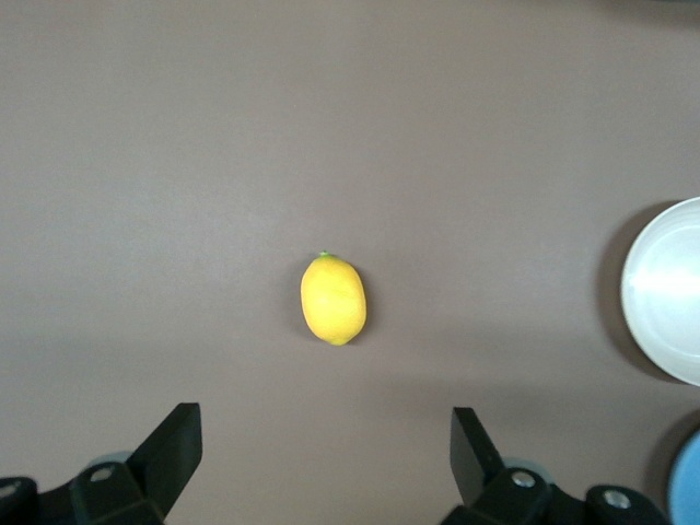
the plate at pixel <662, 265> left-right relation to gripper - right
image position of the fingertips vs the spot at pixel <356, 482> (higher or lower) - higher
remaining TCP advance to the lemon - 9.1 inches
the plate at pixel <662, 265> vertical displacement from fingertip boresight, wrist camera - 1.6 inches up
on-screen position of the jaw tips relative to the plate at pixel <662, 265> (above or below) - below
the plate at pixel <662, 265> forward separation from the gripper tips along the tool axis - 11.1 inches
